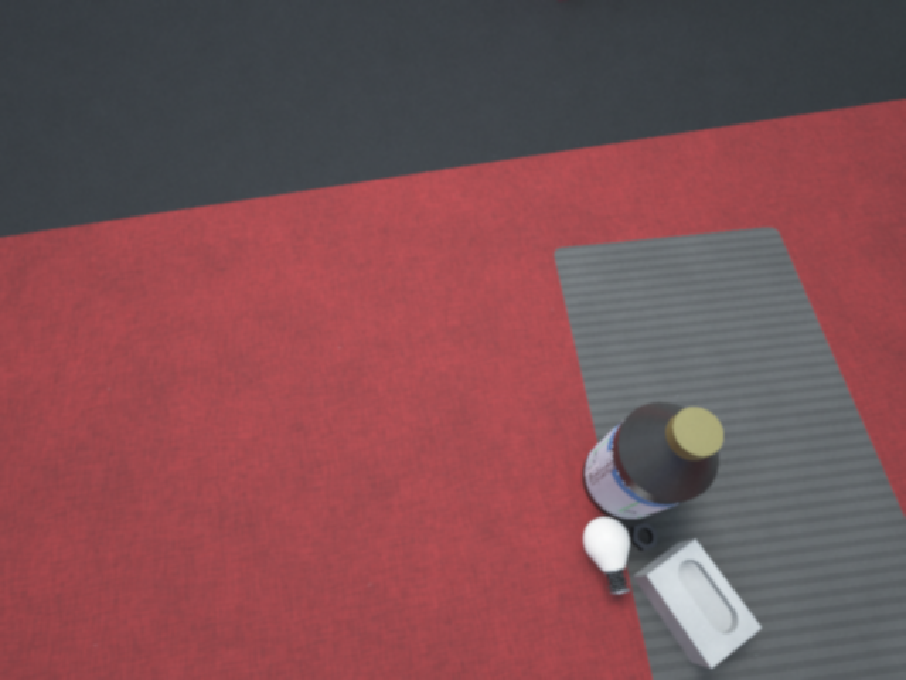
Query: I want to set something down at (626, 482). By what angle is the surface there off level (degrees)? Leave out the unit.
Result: 89
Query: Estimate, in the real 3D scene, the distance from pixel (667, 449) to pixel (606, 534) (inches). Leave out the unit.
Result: 4.6
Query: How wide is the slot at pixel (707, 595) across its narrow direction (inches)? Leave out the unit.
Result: 0.9
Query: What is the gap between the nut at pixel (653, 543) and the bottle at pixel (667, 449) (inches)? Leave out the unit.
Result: 0.2
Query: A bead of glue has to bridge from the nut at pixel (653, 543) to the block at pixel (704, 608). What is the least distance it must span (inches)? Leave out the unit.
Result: 0.3
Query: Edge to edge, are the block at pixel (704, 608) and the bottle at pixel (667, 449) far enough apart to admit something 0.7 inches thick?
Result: Yes
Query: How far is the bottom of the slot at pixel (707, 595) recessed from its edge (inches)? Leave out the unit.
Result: 0.4
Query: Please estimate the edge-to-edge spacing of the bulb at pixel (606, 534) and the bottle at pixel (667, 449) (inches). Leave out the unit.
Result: 0.2
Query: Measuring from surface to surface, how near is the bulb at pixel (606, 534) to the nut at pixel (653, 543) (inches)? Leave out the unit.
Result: 0.3
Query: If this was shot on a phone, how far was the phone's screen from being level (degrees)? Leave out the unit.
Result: 24
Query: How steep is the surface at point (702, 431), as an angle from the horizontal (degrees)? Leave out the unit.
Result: 0
